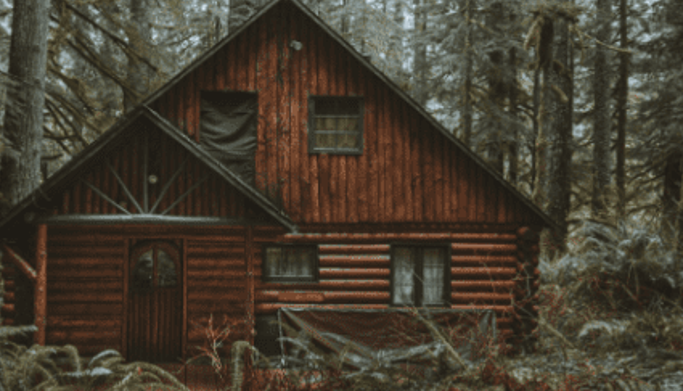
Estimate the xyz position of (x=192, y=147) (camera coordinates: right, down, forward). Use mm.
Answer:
(-2480, -798, 10029)

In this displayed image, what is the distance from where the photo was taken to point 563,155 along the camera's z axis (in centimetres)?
1461

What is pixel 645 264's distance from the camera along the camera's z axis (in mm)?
12646

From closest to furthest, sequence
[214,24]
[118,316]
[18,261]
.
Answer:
1. [18,261]
2. [118,316]
3. [214,24]

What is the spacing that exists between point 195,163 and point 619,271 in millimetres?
8488

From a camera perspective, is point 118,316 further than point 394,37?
No

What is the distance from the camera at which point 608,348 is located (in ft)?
35.3

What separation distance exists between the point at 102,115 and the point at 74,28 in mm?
2368

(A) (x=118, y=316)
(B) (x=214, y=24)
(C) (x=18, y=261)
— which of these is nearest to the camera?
(C) (x=18, y=261)

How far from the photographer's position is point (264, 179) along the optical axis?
483 inches

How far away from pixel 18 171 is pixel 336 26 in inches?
588

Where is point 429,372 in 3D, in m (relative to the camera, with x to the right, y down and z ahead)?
(1.29, 2.61, 9.51)

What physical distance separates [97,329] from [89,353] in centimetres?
47

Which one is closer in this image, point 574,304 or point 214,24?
point 574,304

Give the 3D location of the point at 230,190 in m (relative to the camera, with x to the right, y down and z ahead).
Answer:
(-2.01, -0.09, 11.01)

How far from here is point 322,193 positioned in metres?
12.4

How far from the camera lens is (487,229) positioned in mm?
12749

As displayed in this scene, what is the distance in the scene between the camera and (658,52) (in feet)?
67.9

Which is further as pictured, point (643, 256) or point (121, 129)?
point (643, 256)

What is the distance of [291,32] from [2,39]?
5.84 meters

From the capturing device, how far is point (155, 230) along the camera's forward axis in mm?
11992

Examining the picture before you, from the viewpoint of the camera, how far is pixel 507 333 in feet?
42.0

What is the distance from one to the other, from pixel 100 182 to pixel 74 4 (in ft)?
15.4
